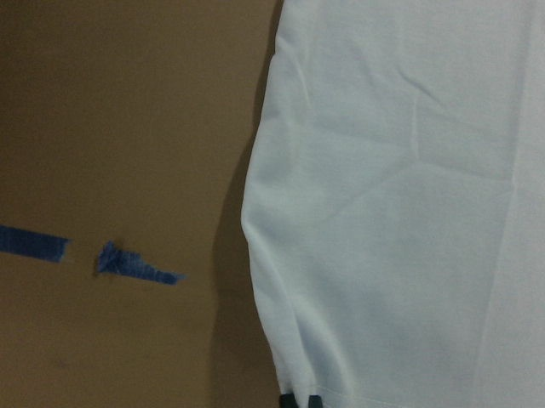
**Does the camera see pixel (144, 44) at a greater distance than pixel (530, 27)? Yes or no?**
no

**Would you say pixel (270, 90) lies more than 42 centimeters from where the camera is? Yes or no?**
no

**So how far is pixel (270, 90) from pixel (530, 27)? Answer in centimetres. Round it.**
approximately 15 centimeters

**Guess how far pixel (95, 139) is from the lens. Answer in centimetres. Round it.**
approximately 17 centimeters

